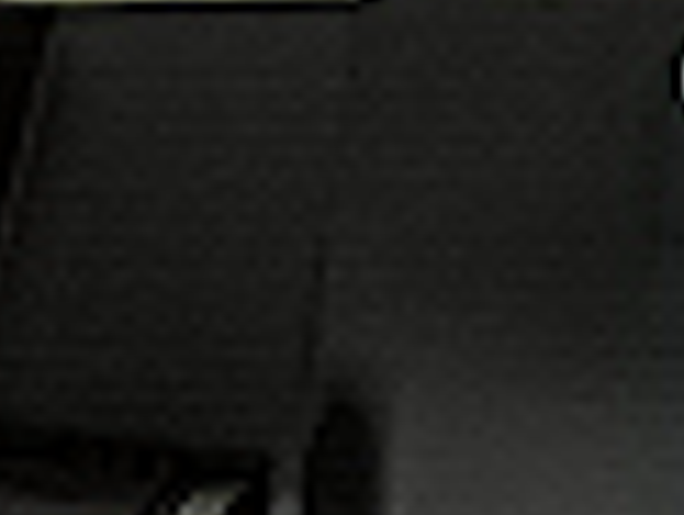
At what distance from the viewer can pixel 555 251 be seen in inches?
16.41

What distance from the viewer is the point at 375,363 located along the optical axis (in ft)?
1.371

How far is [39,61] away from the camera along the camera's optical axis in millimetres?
542

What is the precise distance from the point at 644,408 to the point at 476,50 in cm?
16.6

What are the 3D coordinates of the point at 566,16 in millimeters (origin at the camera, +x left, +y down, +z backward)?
(-95, -103, -434)

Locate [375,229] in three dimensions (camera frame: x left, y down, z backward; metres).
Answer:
(-0.014, -0.012, -0.433)

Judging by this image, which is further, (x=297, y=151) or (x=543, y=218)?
(x=297, y=151)

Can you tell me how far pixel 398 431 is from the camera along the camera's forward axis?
0.410m

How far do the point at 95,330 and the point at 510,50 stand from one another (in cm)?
23.5

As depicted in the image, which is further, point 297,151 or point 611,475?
point 297,151

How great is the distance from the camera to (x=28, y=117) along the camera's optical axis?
1.748ft

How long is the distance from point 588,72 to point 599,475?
0.544ft

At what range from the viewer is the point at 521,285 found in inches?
16.40

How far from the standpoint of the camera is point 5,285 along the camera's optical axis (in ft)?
1.676

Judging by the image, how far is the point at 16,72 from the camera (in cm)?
52.8

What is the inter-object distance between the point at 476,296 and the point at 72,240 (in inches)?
8.41

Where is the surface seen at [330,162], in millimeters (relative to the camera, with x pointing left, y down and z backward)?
(6, -46, -485)

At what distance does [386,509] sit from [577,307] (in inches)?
4.38

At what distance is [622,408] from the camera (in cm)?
40.1

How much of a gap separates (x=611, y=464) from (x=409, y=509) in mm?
80
